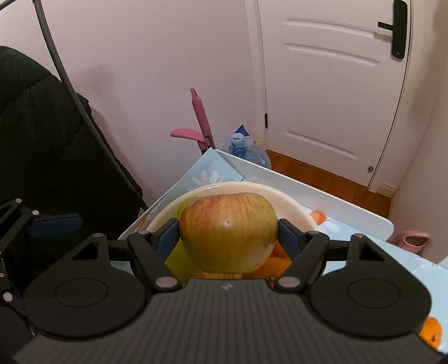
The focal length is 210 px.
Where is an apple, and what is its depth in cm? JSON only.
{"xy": [227, 233], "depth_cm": 10.9}
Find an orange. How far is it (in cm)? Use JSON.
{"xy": [273, 268], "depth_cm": 16.0}
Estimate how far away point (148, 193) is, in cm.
82.7
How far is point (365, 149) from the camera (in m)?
0.977
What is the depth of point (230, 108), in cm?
108.3
